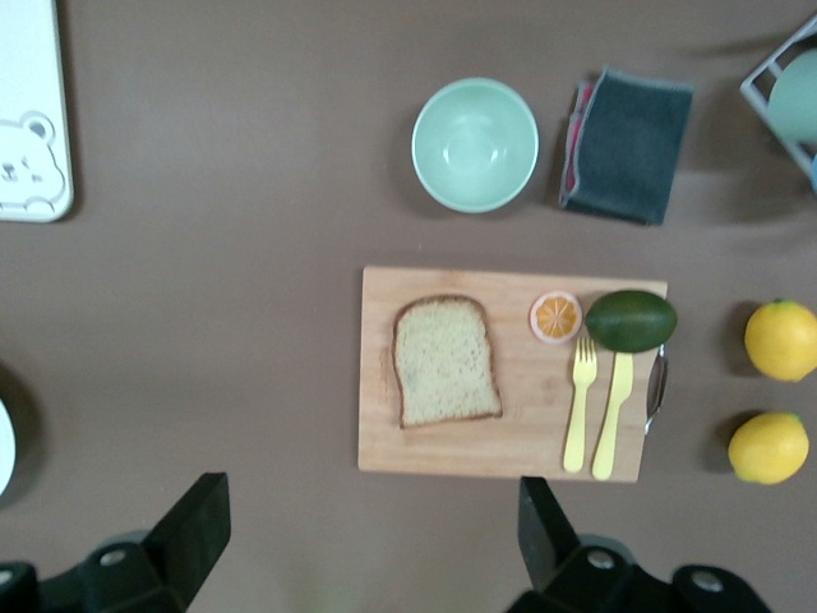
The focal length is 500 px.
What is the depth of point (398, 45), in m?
0.502
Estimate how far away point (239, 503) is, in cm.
60.1
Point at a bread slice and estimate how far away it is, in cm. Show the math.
Position in the image: (441, 348)
Endpoints: (436, 295), (451, 419)
Size in the image = √((451 − 436)² + (419 − 295)²) = 125 px
True size ≈ 14.4 cm
Distance = focal length × true size / size in the image = 500 × 14.4 / 125 = 57.6 cm
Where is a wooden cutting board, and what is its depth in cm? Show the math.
Position in the image: (520, 443)
Endpoints: (505, 476), (515, 273)
Size in the image = √((515 − 505)² + (476 − 273)²) = 203 px
True size ≈ 23.9 cm
Distance = focal length × true size / size in the image = 500 × 23.9 / 203 = 58.9 cm
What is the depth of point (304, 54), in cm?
50.5
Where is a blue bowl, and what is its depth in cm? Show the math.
Position in the image: (475, 139)
Endpoints: (475, 78), (475, 212)
Size in the image = 212 − 78 = 134 px
True size ≈ 12.3 cm
Distance = focal length × true size / size in the image = 500 × 12.3 / 134 = 45.9 cm
